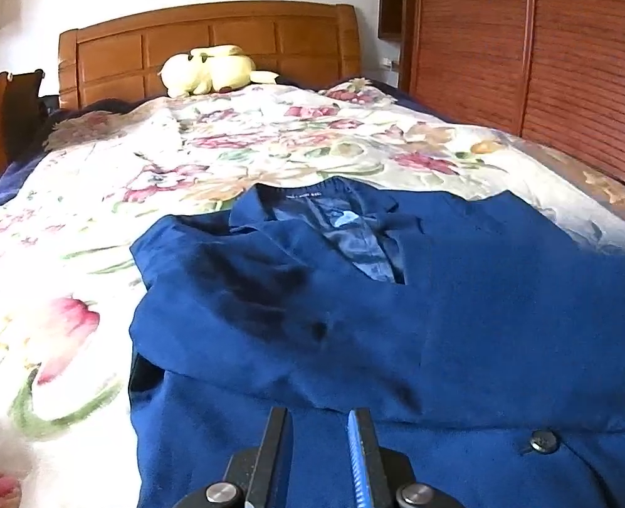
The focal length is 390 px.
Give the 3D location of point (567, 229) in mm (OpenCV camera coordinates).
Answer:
(415, -59, 540)

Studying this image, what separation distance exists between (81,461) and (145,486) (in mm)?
66

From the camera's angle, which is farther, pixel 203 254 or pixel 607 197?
pixel 607 197

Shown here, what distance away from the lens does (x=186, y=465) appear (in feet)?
0.572

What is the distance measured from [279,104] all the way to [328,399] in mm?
1269

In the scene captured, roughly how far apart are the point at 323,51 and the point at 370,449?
1.918 meters

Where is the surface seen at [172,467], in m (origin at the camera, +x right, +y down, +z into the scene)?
(-0.076, 0.109, 0.172)

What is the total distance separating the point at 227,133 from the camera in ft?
3.310

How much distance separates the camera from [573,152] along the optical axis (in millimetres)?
893

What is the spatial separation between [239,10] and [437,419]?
186.6 centimetres

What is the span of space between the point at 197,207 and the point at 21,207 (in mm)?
459

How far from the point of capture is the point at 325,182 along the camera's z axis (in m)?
0.561

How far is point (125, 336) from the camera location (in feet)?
0.966

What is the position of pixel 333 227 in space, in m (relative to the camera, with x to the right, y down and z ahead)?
(0.023, -0.029, 0.428)

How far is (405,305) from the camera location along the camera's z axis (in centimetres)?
31.3

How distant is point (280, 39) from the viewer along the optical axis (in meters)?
1.623

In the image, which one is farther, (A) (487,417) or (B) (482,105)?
(B) (482,105)

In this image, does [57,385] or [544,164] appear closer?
[57,385]

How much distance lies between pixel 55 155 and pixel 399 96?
1.302 metres

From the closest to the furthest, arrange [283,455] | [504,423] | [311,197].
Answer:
[283,455] < [504,423] < [311,197]

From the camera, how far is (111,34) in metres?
1.376

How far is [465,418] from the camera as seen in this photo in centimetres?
20.6

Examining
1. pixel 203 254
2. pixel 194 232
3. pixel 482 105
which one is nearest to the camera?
pixel 203 254
